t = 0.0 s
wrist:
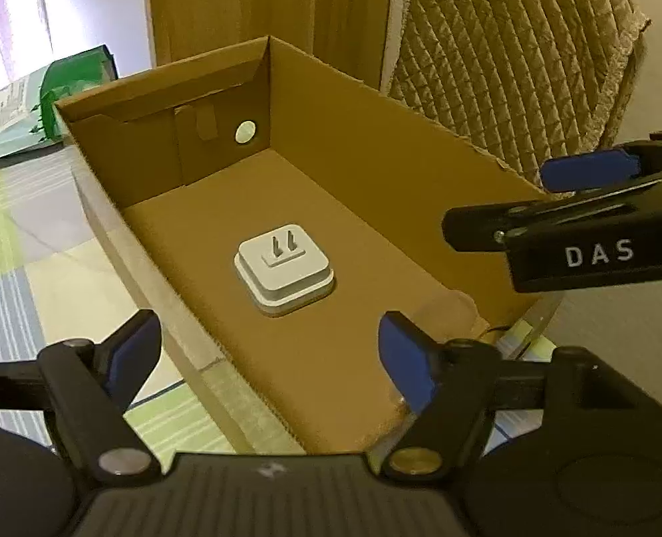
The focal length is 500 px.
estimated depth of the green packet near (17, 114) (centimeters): 45.0
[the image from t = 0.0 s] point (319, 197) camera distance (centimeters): 46.3
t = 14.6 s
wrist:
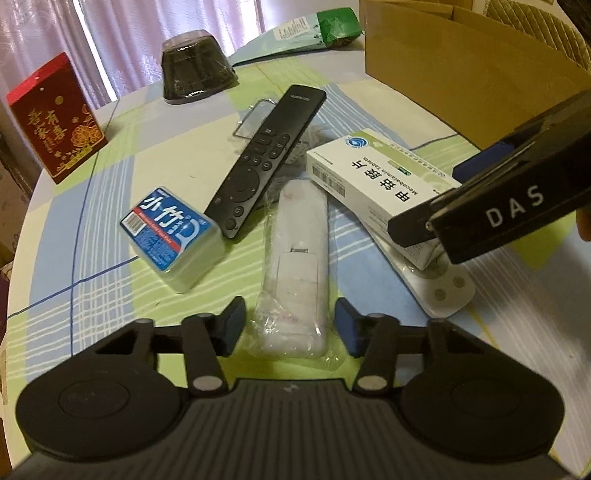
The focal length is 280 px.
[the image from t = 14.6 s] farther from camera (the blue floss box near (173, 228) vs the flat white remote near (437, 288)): blue floss box
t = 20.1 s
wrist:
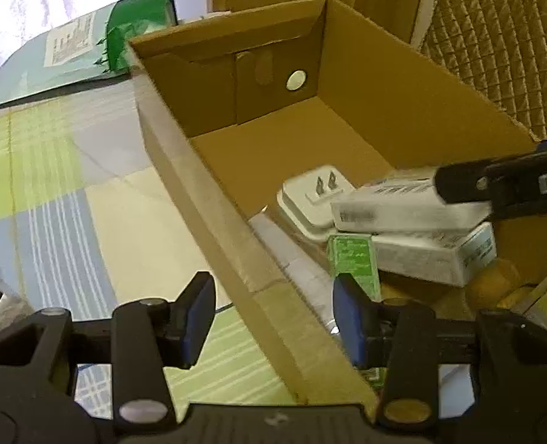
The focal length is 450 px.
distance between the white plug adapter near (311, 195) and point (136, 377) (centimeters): 30.5
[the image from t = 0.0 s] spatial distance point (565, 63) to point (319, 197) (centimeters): 44.3
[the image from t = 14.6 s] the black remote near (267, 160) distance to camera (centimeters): 21.7
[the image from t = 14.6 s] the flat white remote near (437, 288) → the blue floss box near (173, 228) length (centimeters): 18.1
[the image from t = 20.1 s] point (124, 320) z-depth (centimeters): 9.3
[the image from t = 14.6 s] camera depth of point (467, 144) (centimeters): 26.2
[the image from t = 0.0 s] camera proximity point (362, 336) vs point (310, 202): point (362, 336)
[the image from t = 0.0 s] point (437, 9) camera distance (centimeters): 73.3
